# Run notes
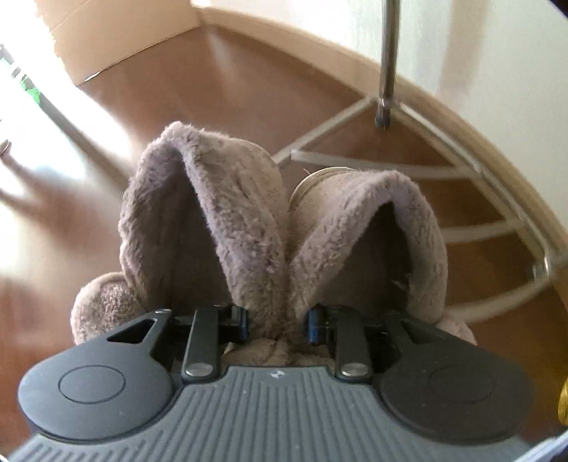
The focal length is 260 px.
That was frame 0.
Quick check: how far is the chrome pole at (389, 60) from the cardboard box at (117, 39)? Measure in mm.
1108 mm
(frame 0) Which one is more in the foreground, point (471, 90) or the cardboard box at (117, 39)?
point (471, 90)
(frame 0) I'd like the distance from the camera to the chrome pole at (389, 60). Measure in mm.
273 mm
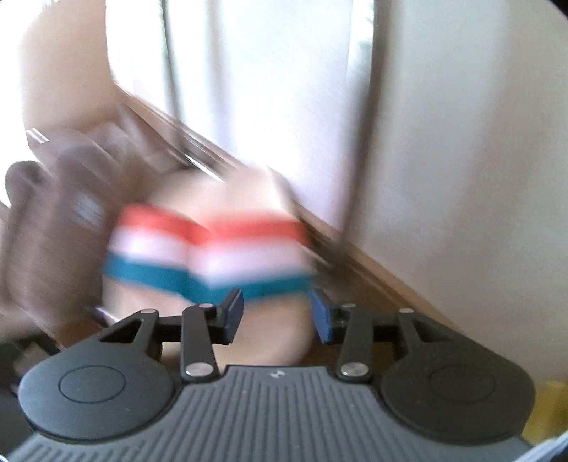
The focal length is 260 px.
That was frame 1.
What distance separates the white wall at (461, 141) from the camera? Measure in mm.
126 mm
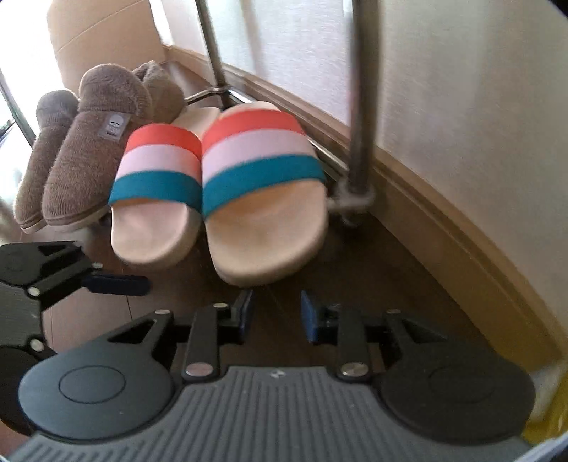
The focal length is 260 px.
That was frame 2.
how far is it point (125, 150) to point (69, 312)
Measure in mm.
215 mm
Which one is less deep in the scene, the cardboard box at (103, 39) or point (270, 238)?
point (270, 238)
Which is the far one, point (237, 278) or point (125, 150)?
point (125, 150)
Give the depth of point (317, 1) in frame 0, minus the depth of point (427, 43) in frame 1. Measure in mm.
215 mm
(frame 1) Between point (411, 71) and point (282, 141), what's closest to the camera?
point (411, 71)
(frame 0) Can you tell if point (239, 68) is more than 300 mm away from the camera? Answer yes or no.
yes
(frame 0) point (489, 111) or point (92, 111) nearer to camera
point (489, 111)
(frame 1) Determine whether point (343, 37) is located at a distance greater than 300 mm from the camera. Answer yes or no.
no
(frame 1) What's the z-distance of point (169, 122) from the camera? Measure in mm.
549 mm
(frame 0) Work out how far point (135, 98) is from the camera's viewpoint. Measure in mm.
610 mm
